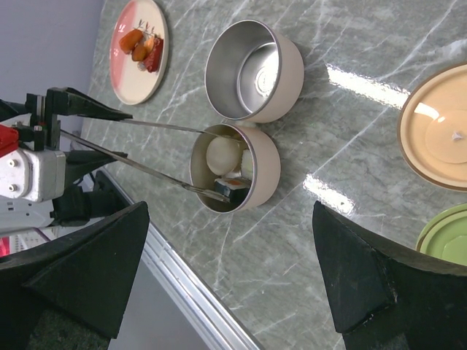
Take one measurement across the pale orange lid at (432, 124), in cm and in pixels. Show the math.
Real span ≈ 9.6 cm
Endpoints: (432, 76), (432, 181)
Span in the image = 181 − 76 = 105 px
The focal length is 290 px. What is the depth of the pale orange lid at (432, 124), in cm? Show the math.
Depth = focal length × real span / span in the image = 290 × 9.6 / 105 = 26.5 cm
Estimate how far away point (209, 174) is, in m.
0.421
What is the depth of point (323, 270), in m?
0.129
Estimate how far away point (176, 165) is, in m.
0.529
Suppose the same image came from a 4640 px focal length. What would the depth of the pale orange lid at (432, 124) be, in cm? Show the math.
Depth = focal length × real span / span in the image = 4640 × 9.6 / 105 = 424.2 cm
